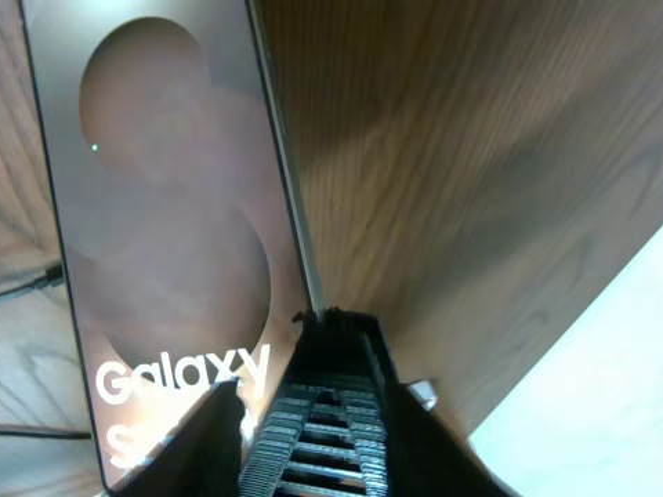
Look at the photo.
To be in line with the phone at pixel (191,269), the fingertips should slide 4 cm to the left.
Along the tool axis, the phone at pixel (191,269) sits beyond the tool tip by 4 cm.
